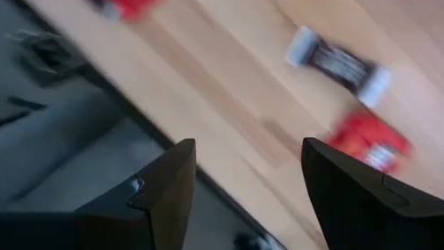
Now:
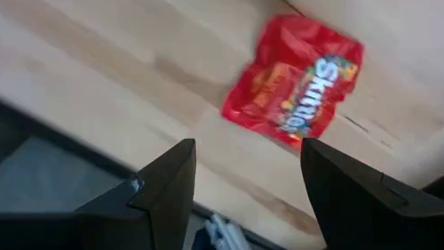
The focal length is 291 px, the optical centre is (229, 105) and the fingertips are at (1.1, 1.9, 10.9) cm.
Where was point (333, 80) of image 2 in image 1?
[385, 160]
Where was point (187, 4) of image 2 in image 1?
[300, 94]
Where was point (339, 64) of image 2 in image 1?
[391, 151]
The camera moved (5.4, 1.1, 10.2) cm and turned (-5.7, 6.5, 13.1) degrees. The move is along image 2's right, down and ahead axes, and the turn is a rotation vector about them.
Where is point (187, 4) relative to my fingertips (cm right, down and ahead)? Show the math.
Same point in image 1: (300, 94)
Lens distortion: small
Without the rotation = (300, 94) rotated by (5.7, -6.5, -13.1) degrees = (259, 54)
Shift in x = 259 - 187 = 72 px
Pixels from centre = 259 - 229 = 30 px
Depth = (focal length * move right - pixels from centre * move ahead) / shift = (291 * 5.4 - 30 * 10.2) / 72 = (1571.4 - 306) / 72 = 1265.4 / 72 = 17.6 cm
Right of the camera = (x - centre x) * depth / focal length = (187 - 229) * 17.6 / 291 = -2.5 cm
Down from the camera = (y - centre y) * depth / focal length = (4 - 105) * 17.6 / 291 = -6.1 cm
From the fingertips = (right, down, depth) - fingertips = (-2.5, -6.1, 17.6) - (1.1, 1.9, 10.9) = (-3.6, -8.0, 6.7) cm
If I closed now, would that point be between the fingertips? no
